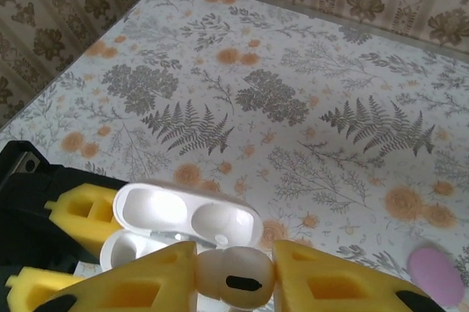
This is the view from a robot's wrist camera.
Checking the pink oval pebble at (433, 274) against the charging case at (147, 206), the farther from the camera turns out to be the pink oval pebble.
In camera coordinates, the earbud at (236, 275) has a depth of 8 centimetres.
